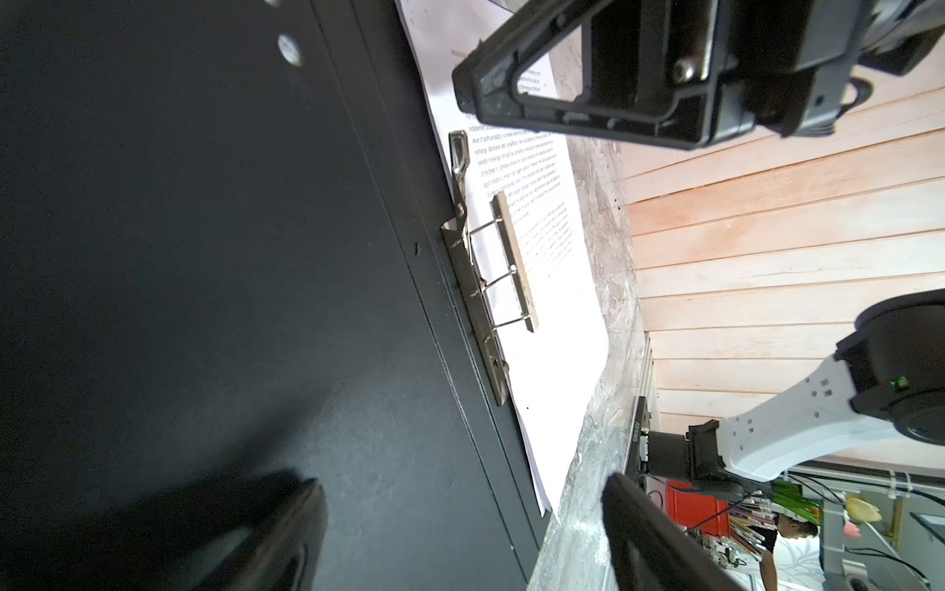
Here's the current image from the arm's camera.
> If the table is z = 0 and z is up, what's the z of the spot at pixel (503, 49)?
Measured up from the table, the spot at pixel (503, 49) is at 5.3 cm.
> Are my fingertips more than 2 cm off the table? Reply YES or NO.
YES.
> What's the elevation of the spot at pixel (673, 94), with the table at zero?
Measured up from the table, the spot at pixel (673, 94) is at 9.4 cm.
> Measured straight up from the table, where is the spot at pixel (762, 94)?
Measured up from the table, the spot at pixel (762, 94) is at 11.7 cm.
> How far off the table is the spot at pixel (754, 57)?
Measured up from the table, the spot at pixel (754, 57) is at 11.5 cm.
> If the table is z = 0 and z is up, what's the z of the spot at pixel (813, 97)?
The spot at pixel (813, 97) is 12.6 cm above the table.
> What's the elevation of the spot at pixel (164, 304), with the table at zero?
The spot at pixel (164, 304) is 0.0 cm above the table.
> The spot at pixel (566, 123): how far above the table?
Measured up from the table, the spot at pixel (566, 123) is at 6.3 cm.
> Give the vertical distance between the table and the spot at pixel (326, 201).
Relative to the table, the height of the spot at pixel (326, 201) is 0.0 cm.
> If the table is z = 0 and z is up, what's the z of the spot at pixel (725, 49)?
Relative to the table, the height of the spot at pixel (725, 49) is 10.7 cm.
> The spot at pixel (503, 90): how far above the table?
Measured up from the table, the spot at pixel (503, 90) is at 4.9 cm.
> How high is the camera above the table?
The lens's height over the table is 9.5 cm.
